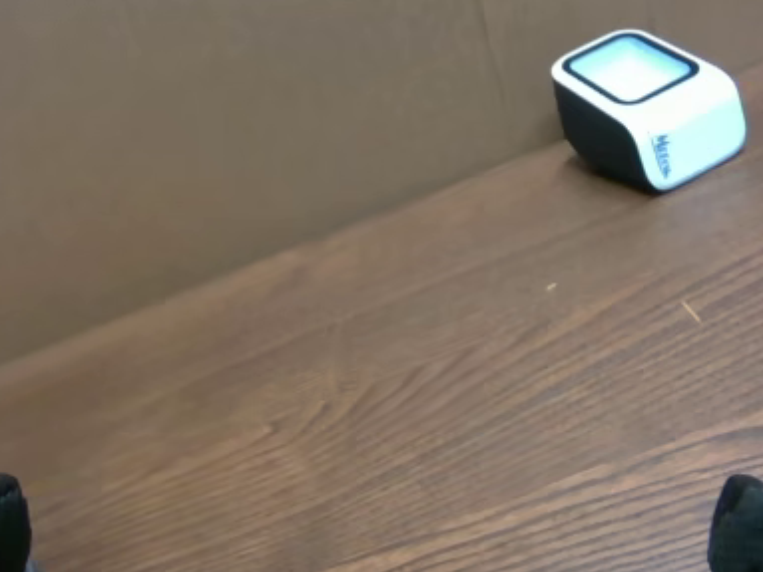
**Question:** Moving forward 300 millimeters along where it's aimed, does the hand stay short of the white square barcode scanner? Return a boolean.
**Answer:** True

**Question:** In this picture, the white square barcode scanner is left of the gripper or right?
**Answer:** For the white square barcode scanner, it's right.

